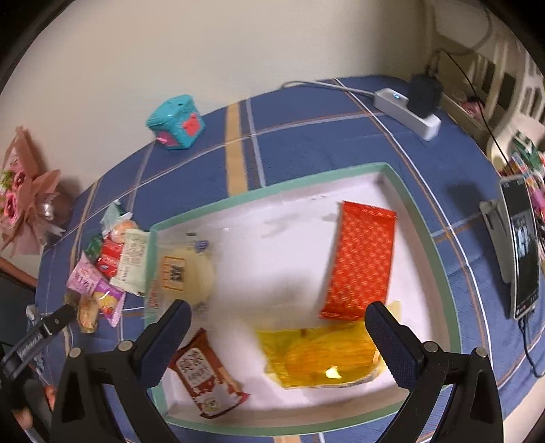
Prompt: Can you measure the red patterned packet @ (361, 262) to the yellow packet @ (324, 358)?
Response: Approximately 9.2 centimeters.

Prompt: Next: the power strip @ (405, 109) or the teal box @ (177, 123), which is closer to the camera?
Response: It looks like the power strip is nearer.

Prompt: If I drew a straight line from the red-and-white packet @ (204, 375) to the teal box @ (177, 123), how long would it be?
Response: 35.9 centimeters or so.

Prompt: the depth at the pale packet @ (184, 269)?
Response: The camera is 17.4 centimeters from the pale packet @ (184, 269).

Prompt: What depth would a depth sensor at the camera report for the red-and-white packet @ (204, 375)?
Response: 14.9 centimeters from the camera.

